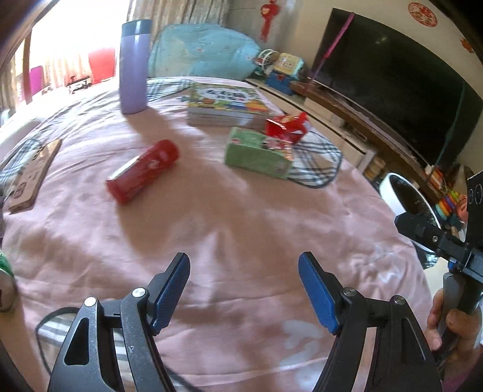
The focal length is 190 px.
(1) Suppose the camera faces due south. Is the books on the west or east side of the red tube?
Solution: west
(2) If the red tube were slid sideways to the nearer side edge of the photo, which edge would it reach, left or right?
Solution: left
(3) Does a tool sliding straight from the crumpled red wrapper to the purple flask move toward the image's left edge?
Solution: yes
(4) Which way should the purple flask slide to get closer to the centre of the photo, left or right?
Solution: right
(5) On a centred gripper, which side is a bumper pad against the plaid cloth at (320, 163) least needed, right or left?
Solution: left
